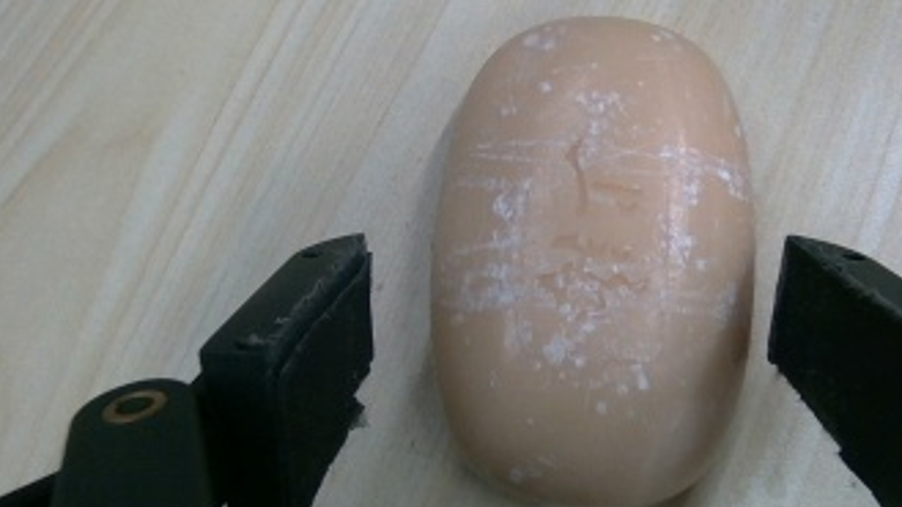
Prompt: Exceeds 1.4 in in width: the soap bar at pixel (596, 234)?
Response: yep

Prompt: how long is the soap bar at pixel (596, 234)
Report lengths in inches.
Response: 3.5 in

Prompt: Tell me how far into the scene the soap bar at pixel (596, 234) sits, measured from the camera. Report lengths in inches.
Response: 3.9 in

